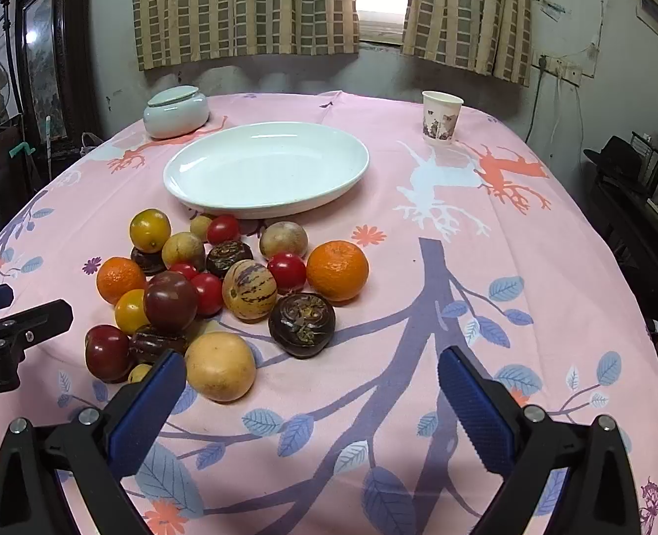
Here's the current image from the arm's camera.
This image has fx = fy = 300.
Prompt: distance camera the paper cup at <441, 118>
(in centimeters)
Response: 43.4

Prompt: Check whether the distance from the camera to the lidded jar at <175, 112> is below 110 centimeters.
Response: Yep

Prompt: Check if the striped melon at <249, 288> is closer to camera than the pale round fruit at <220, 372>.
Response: Nope

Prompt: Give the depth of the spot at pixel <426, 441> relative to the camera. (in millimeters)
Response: 155

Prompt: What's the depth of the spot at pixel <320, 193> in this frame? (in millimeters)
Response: 274

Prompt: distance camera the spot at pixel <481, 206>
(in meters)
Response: 0.328

